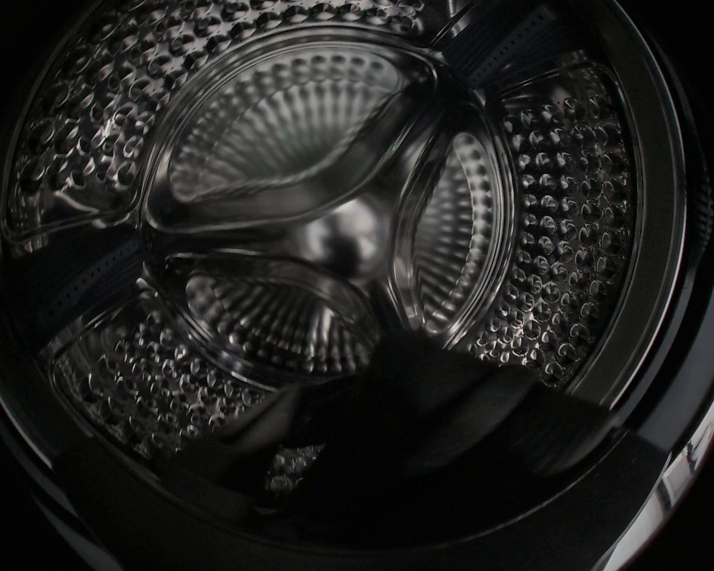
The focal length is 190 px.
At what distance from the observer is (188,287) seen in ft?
0.629

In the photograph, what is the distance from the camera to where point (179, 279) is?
0.188 meters

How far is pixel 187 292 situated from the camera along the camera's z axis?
0.192 meters
